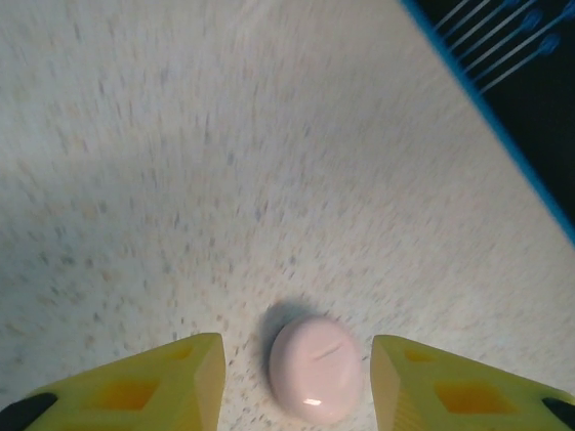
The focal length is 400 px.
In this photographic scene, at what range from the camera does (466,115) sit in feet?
1.520

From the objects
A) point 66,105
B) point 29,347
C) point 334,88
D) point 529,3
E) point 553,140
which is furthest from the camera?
point 553,140

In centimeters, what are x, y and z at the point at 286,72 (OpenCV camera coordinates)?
(-0.1, -10.8, 29.7)

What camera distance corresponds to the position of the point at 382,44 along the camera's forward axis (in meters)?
0.415

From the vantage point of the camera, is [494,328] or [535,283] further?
[535,283]

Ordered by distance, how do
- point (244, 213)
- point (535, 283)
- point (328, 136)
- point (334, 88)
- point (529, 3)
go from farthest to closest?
1. point (529, 3)
2. point (535, 283)
3. point (334, 88)
4. point (328, 136)
5. point (244, 213)

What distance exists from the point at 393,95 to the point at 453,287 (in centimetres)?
18.7

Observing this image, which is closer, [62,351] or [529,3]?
[62,351]

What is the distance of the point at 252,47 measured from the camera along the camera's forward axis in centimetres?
28.6

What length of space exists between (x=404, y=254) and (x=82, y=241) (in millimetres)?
206

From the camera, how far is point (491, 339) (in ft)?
0.986

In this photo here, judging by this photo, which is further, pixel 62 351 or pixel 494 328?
pixel 494 328

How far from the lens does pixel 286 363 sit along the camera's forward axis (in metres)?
0.177

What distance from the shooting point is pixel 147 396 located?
0.071 meters

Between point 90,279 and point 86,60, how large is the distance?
11.6cm

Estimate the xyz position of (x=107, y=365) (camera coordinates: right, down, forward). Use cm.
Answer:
(-3.4, 2.8, 7.5)

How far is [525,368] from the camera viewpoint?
310 millimetres

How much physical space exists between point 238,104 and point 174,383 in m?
0.209

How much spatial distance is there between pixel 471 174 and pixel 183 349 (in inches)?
15.30

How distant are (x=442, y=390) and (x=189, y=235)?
147mm

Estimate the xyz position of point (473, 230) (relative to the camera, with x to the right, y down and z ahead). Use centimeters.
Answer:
(16.6, 1.4, 35.4)

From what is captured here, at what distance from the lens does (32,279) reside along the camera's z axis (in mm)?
150

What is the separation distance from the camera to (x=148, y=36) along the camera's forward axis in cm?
23.4
